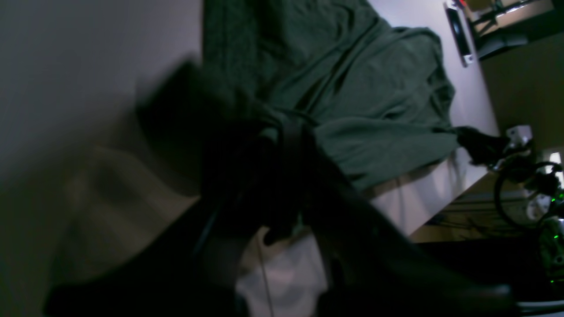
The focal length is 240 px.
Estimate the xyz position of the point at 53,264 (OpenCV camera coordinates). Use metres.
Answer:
(-0.112, 0.050, 0.113)

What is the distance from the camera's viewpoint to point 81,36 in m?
0.136

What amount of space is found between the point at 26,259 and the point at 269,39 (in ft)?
0.758

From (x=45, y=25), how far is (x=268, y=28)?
167 millimetres

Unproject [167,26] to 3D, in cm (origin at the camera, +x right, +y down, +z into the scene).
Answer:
(-8.6, -9.7, 17.1)

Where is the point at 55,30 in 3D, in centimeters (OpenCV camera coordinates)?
(-12.7, -7.2, 12.9)

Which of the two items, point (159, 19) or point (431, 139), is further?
point (431, 139)

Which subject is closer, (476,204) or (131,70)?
(131,70)

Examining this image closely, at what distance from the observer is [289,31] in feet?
0.822

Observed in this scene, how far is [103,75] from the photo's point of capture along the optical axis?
140mm

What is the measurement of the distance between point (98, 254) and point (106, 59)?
0.367 feet

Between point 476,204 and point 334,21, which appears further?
point 476,204

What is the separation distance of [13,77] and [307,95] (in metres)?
0.205

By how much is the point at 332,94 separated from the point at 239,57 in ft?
0.395

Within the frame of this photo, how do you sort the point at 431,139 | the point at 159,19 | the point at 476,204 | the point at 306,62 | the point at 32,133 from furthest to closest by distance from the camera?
the point at 476,204 > the point at 431,139 > the point at 306,62 > the point at 159,19 > the point at 32,133

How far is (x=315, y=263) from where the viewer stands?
0.721 feet

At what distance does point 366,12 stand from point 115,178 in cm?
39.9

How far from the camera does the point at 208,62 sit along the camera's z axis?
0.613 feet

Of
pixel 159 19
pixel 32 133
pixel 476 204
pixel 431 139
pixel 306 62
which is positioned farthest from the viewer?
pixel 476 204

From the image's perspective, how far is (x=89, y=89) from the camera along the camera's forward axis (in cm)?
13.4

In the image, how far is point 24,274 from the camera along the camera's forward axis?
0.348 feet

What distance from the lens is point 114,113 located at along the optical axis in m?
0.140

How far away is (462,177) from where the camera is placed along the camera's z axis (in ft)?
1.881
